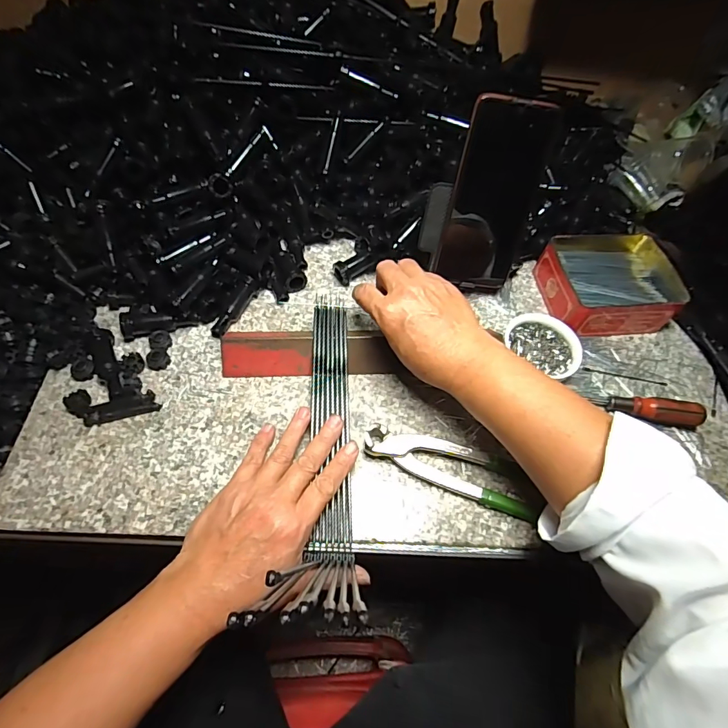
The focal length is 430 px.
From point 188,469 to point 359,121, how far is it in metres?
0.402

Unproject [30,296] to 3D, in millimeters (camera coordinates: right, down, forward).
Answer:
(-300, -61, 388)

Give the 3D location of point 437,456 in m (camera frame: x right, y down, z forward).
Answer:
(0.063, 0.079, 0.371)

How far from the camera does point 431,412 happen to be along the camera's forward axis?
39.4 cm

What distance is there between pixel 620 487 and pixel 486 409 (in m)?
0.095

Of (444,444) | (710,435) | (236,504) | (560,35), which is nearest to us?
(236,504)

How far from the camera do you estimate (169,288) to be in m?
0.405

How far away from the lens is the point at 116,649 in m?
0.257

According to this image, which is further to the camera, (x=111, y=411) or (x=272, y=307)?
(x=272, y=307)

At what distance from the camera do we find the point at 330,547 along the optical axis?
32.5cm

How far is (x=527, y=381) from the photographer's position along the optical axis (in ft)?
0.982

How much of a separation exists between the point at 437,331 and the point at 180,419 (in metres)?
0.230

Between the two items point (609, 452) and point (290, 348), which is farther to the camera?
point (290, 348)

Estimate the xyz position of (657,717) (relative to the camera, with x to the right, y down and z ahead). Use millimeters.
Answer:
(142, 171, 209)

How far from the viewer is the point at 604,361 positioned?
0.439 m

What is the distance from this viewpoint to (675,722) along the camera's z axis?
0.657ft

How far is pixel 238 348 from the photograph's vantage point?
386 mm

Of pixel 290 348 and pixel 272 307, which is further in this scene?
pixel 272 307

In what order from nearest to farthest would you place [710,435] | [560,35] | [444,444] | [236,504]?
1. [236,504]
2. [444,444]
3. [710,435]
4. [560,35]

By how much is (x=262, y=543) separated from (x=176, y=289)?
242 millimetres

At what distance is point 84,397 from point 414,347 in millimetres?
284

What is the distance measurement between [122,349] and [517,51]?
23.98 inches

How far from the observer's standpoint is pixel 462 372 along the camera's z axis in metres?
0.320
